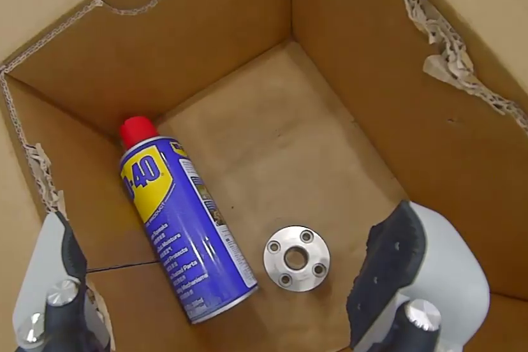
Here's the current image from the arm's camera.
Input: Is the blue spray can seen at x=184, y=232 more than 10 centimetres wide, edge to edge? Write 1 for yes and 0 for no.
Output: 0
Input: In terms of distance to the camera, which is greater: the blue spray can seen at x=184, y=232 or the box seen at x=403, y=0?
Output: blue spray can
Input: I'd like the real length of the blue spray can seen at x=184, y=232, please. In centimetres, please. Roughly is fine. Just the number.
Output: 19
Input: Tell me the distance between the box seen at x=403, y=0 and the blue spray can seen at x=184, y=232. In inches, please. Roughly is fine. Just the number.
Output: 8
